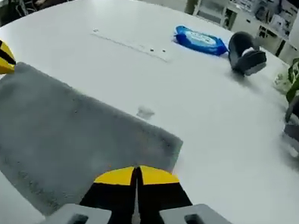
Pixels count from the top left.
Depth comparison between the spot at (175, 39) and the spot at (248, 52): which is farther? The spot at (175, 39) is further away.
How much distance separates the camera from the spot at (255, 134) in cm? Estimated at 27.0 cm.
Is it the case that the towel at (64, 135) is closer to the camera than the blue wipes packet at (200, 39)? Yes.
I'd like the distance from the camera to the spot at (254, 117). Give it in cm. I'd say 30.1 cm.
